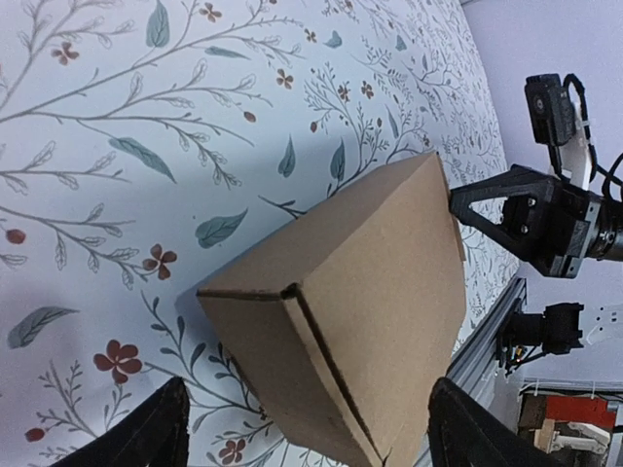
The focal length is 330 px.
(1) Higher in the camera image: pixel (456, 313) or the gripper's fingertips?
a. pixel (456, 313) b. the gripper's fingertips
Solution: a.
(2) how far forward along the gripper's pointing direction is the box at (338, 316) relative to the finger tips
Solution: 1.6cm
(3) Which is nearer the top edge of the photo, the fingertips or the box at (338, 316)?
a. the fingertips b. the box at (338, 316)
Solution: b.
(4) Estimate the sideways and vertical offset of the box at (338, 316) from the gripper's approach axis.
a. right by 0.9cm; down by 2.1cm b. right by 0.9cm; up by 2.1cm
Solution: b.
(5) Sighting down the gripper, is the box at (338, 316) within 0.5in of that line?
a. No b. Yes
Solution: a.
